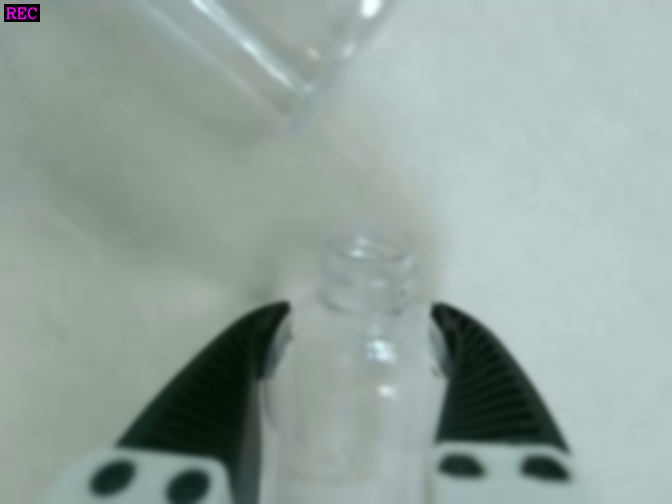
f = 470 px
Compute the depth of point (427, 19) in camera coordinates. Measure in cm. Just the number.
9.9

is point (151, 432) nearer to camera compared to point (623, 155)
yes

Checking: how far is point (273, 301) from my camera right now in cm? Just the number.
12.7

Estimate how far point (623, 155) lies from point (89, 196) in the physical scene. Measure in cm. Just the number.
12.7

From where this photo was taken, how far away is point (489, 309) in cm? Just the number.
12.6

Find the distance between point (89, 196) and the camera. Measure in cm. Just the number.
11.6

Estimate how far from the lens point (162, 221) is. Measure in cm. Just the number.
11.8

